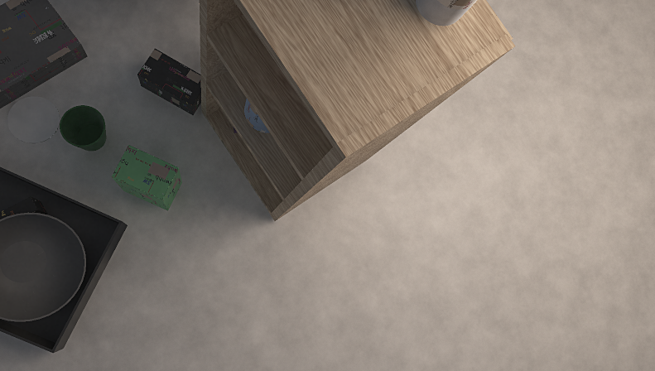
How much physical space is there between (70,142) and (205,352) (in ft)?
1.59

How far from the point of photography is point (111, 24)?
1198mm

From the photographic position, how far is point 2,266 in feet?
3.29

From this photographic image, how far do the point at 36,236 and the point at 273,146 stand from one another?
1.548ft

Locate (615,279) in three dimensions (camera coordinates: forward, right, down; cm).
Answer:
(134.7, 68.1, 22.2)

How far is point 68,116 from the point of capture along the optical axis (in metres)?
1.07

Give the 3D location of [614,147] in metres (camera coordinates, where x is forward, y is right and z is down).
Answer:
(1.409, 0.709, -0.093)

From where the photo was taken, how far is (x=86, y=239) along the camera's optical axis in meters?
1.11

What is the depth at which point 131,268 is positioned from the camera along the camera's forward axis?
1.12m

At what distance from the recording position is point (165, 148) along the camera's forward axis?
1177 mm

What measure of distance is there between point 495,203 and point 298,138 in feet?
2.23

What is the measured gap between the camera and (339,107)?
604 millimetres

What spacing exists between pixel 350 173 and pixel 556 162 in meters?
0.51

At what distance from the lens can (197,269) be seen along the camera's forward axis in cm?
115.0

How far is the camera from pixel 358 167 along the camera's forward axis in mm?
1260

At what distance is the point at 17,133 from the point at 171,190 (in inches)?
13.60

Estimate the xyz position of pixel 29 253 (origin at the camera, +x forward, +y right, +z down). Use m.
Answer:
(1.028, -0.548, 0.125)

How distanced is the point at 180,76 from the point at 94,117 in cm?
18.7
